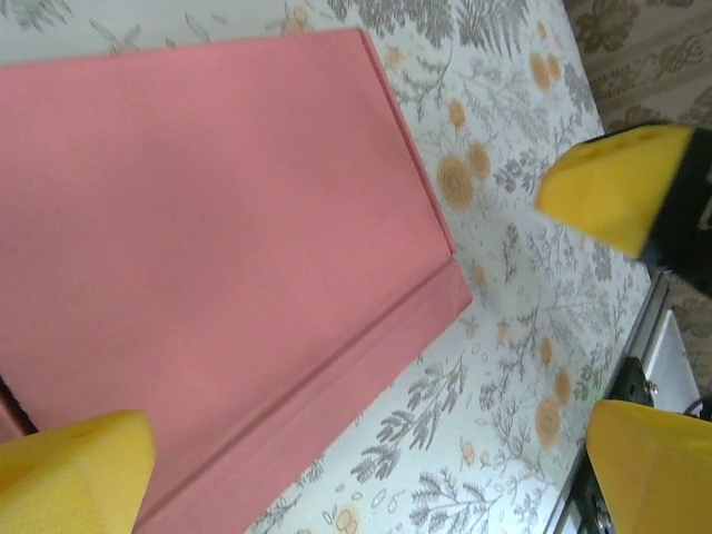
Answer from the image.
Camera-to-point column 553, row 276 range? In cm, please.
38.2 cm
How far does the camera sit from point column 622, row 114? In cm, please.
56.5 cm
Tell me the distance from the viewpoint to point column 660, row 300. In cm, please.
58.6 cm
What is the depth value of point column 11, row 195? In cm, please.
11.5 cm
Point column 181, row 23 farther than point column 157, row 131 by? In cm, please.
4.0 cm
From the viewpoint of this shot, is point column 240, row 122 under 21 cm away? Reply YES or NO.
YES
What is the true 3D distance from point column 181, row 23 to point column 622, row 114? In cm, please.
57.7 cm
What distance is there between point column 157, row 131 and point column 553, row 276? In cm, please.
34.2 cm
